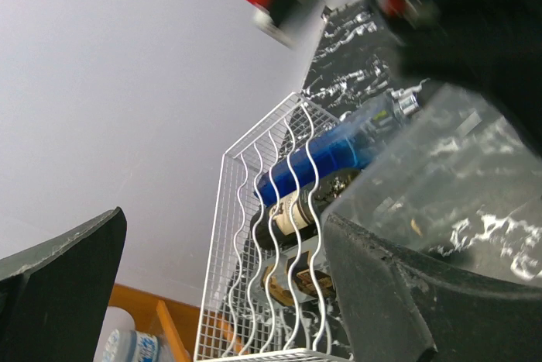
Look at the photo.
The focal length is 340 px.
How far do I need to slide sideways to line up with the dark bottle seen at (334, 183)?
Options: right by 0.155 m | left by 0.155 m
Answer: right by 0.155 m
Tell me the along-axis distance from the gripper's tips to the dark bottle seen at (334, 183).
Options: 0.735 m | 0.400 m | 0.218 m
Answer: 0.218 m
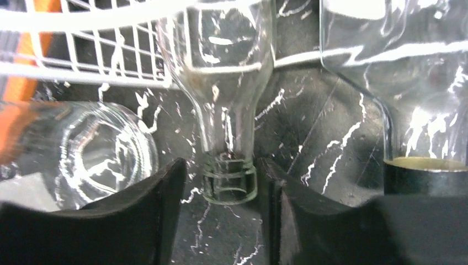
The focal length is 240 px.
How far do I need to slide sideways to line up with the bottle seen at (78, 152)?
Options: right by 0.124 m | left by 0.124 m
Answer: left by 0.124 m
Tell me the along-axis distance from the gripper's tips to the bottle seen at (78, 152).
Options: 0.077 m | 0.038 m | 0.018 m
Answer: 0.038 m
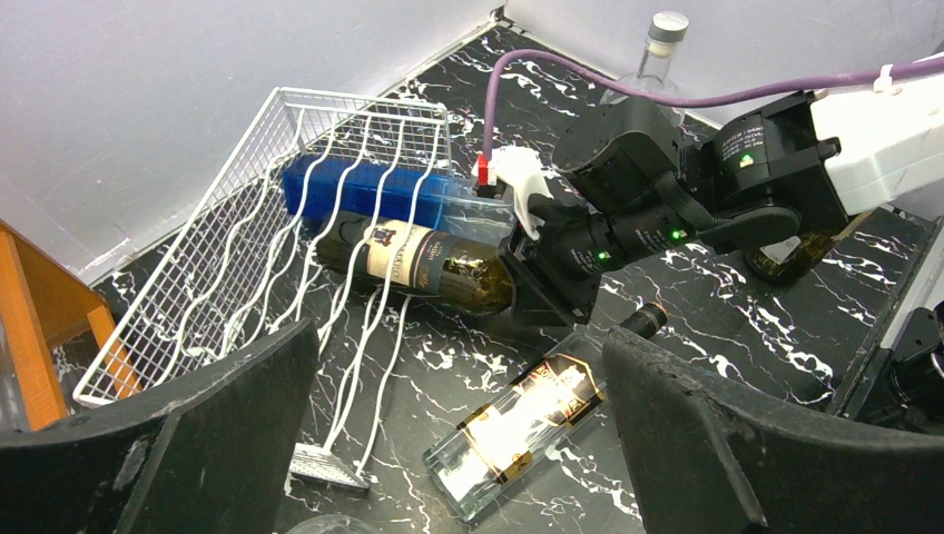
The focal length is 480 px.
How far do I need to slide sideways to line up with the brown bottle seen at (450, 272)?
Answer: Left by 0.010 m.
Tell me the along-axis distance from the gripper's tips to the brown bottle seen at (450, 272).
Options: 0.460 m | 0.313 m | 0.676 m | 0.213 m
Answer: 0.213 m
